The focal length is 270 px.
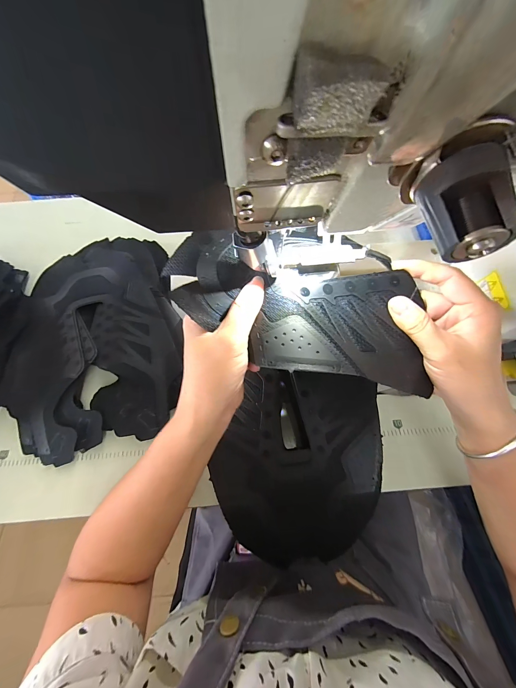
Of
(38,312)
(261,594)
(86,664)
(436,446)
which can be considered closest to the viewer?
(86,664)

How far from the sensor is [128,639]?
0.20 meters

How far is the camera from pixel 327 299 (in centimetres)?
21.0

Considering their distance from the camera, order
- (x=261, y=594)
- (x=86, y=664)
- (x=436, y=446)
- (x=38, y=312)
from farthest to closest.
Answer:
(x=38, y=312) > (x=436, y=446) > (x=261, y=594) > (x=86, y=664)

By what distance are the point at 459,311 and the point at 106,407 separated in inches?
15.20

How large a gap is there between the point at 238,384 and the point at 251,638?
19.1 centimetres

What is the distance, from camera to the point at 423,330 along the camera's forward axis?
20.8 cm

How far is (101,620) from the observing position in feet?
0.66

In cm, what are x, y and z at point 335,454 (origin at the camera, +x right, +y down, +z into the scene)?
(8.0, 11.5, 28.2)

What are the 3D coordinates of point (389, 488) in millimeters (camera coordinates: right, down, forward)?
(169, 186, 349)

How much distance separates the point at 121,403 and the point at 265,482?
0.667ft

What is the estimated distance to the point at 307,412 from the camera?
290mm

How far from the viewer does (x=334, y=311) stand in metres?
0.21

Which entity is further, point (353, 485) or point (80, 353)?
point (80, 353)

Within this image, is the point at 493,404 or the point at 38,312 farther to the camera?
the point at 38,312

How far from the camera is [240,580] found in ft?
0.96

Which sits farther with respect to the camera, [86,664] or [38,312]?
[38,312]

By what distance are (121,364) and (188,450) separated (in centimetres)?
20.0

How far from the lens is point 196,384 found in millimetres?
193

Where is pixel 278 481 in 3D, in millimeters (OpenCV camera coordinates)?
(20, 138, 272)

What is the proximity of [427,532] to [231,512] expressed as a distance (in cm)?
87.6

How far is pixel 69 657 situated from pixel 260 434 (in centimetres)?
19.8

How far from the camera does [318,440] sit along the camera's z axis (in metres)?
0.28
